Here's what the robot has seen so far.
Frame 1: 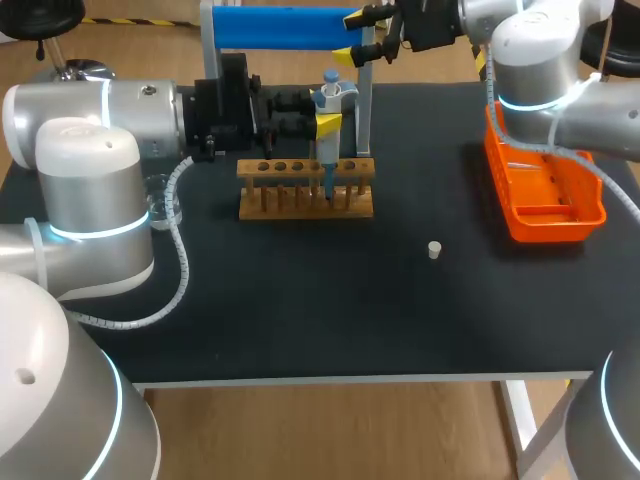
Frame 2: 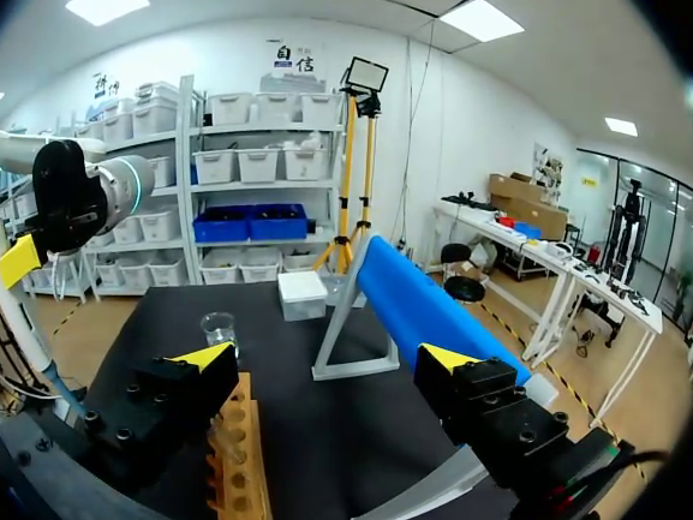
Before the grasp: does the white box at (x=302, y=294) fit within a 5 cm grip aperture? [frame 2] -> No
